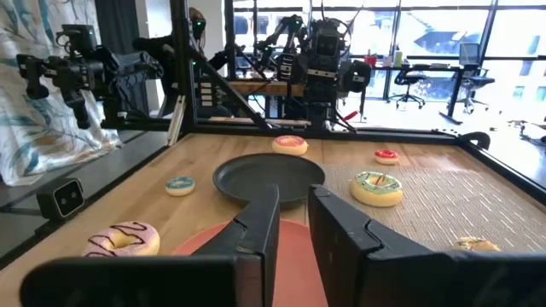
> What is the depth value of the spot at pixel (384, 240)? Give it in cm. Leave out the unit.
6
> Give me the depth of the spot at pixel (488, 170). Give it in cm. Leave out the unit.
58
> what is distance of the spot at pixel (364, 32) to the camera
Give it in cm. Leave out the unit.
416
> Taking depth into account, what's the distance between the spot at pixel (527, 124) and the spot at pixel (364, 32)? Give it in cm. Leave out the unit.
250
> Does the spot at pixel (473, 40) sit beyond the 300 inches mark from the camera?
No.
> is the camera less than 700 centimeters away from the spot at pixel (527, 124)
Yes.
